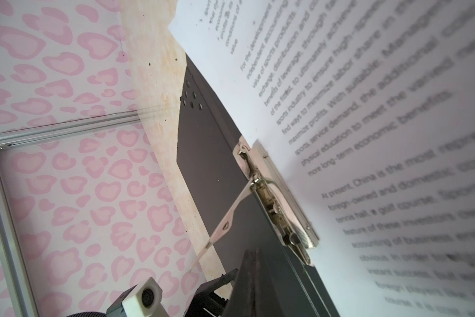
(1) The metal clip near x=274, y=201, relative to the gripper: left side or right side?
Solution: That's right.
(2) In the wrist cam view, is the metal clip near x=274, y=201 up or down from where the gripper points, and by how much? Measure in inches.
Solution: You need 0.3 inches up.
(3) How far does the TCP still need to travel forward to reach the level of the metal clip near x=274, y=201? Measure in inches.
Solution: 1.4 inches from the fingertips.
